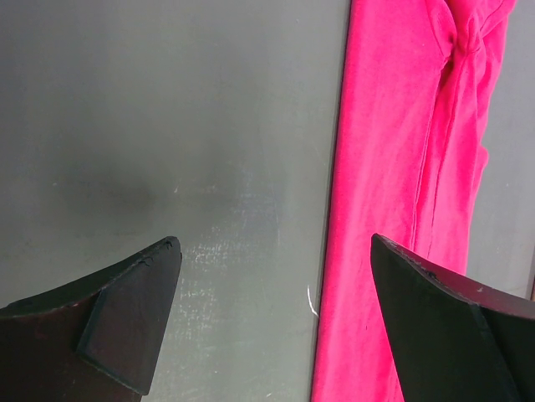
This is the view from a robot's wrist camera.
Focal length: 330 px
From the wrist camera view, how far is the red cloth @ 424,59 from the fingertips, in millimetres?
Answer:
About 212 mm.
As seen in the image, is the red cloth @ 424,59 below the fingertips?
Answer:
No.
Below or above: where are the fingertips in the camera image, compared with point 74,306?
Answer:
Above.
